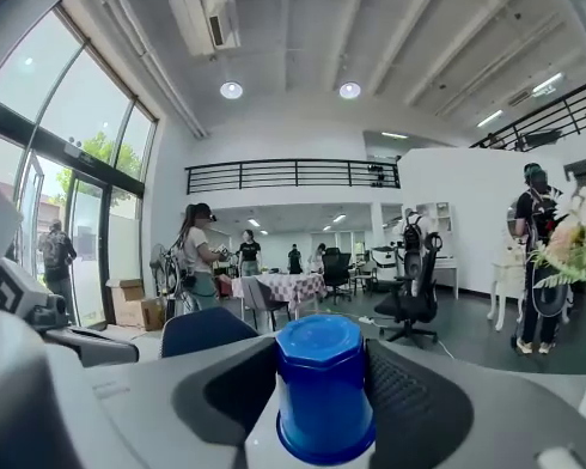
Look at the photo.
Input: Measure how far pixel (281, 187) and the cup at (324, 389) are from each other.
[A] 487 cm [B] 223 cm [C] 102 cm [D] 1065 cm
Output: [A] 487 cm
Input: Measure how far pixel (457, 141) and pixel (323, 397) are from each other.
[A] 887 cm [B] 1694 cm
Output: [A] 887 cm
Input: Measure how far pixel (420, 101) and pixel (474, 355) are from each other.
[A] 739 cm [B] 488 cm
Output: [A] 739 cm
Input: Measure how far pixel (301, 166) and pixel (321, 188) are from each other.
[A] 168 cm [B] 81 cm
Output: [B] 81 cm
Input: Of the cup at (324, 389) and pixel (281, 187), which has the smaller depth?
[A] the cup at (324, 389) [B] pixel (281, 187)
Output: [A] the cup at (324, 389)
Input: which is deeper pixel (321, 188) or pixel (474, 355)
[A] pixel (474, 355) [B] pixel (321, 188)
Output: [B] pixel (321, 188)
